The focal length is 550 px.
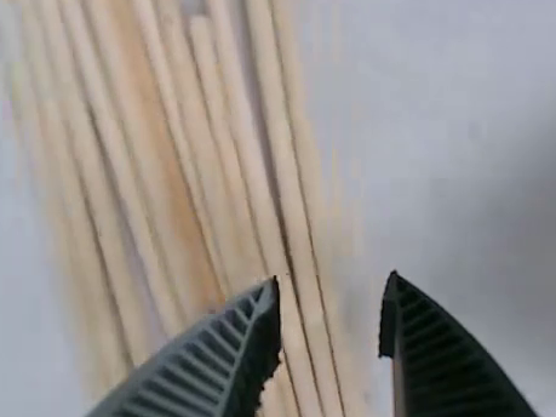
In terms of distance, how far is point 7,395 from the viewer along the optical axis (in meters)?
0.175

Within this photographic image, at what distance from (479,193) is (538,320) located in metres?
0.040

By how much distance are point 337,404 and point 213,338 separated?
2.67 inches

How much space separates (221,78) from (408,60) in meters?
0.047

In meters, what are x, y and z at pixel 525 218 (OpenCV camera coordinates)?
(0.064, 0.003, 0.141)

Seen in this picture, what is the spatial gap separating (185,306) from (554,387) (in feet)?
0.348

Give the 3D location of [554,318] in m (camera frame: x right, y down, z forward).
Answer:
(0.075, 0.030, 0.148)

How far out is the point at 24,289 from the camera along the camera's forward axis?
0.163m

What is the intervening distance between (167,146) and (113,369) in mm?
71

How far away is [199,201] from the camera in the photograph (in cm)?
14.9

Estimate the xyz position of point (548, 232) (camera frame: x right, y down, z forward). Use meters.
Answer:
(0.070, 0.006, 0.141)

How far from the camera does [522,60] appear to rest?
0.428 ft

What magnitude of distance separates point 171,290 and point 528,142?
0.103 meters

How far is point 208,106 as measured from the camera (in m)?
0.141

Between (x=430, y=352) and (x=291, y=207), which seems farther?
(x=291, y=207)

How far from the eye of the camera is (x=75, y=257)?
0.520 ft

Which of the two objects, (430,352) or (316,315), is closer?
(430,352)

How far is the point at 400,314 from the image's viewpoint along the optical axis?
0.375ft

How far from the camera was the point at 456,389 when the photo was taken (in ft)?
0.307

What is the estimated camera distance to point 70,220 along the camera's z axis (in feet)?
0.508
